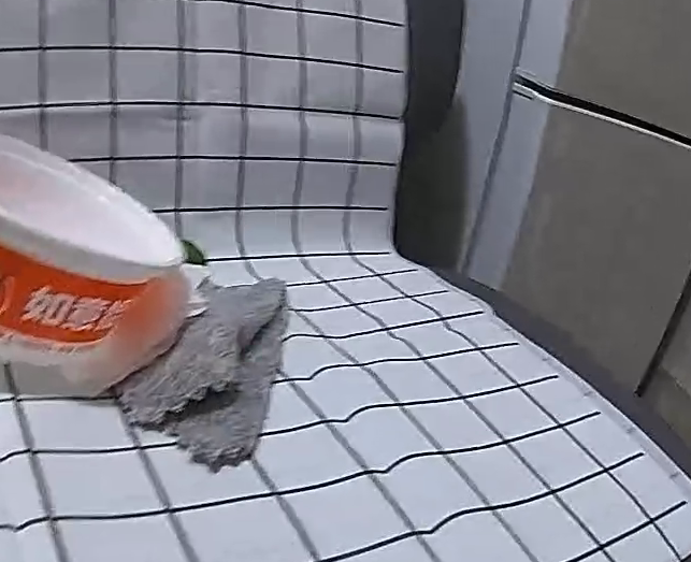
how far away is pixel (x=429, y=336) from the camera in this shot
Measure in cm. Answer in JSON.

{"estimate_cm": 43.4}

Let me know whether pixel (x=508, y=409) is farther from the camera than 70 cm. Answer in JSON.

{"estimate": false}

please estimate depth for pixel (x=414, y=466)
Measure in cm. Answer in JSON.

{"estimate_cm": 30.5}

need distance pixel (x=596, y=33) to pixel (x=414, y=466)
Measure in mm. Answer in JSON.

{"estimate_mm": 514}

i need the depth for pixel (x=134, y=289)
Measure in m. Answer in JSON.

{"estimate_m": 0.281}

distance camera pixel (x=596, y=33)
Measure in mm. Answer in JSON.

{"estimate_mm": 609}

